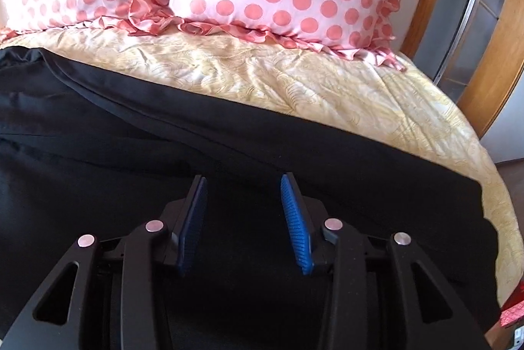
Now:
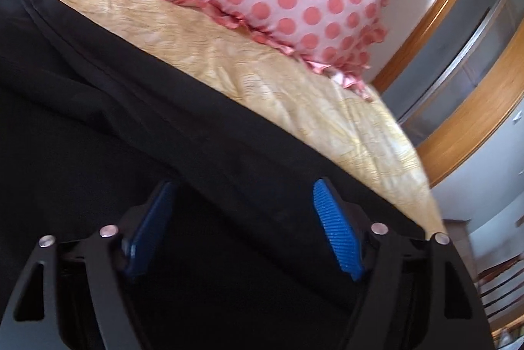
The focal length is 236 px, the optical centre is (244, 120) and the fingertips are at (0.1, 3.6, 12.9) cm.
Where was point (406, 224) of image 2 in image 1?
[460, 183]
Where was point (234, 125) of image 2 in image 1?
[294, 137]
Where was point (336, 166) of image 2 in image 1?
[387, 146]
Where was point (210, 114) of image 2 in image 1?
[272, 134]
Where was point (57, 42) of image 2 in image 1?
[110, 107]
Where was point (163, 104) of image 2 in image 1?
[230, 137]
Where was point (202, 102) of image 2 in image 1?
[261, 125]
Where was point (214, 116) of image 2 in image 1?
[275, 134]
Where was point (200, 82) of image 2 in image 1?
[250, 106]
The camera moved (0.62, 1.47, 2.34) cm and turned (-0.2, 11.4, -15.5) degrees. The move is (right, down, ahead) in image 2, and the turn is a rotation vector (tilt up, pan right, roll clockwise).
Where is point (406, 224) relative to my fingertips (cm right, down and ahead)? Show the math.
In image 1: (460, 183)
Lens distortion: too large to triangulate
Depth by eye: about 17.1 cm
Right of the camera: about 15.5 cm
Down from the camera: about 10.0 cm
Offset = (right, down, depth) - fingertips = (15.5, 10.0, 17.1) - (0.1, 3.6, 12.9) = (15.4, 6.4, 4.2) cm
Between the fingers? no
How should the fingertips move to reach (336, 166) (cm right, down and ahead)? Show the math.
In image 1: (387, 146)
Lens distortion: too large to triangulate
Depth by eye: about 18.2 cm
Right of the camera: about 7.5 cm
Down from the camera: about 3.8 cm
Offset = (right, down, depth) - fingertips = (7.5, 3.8, 18.2) - (0.1, 3.6, 12.9) = (7.4, 0.2, 5.3) cm
Between the fingers? no
